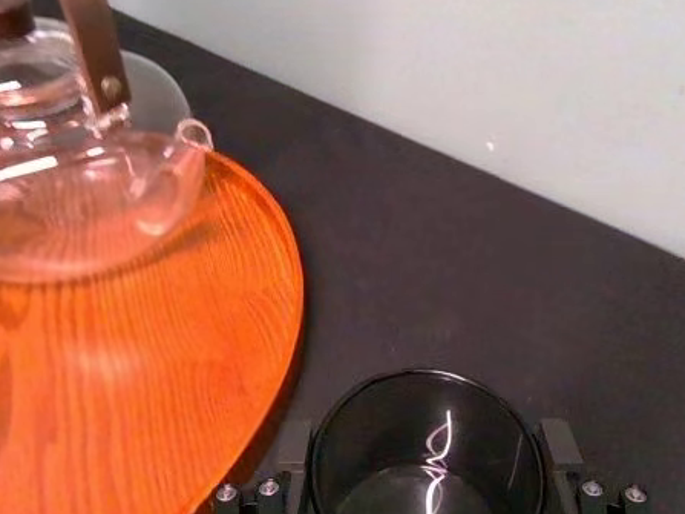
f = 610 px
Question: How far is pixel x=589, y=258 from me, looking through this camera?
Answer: Close to 333 mm.

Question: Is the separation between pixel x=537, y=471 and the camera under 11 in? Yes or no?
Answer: yes

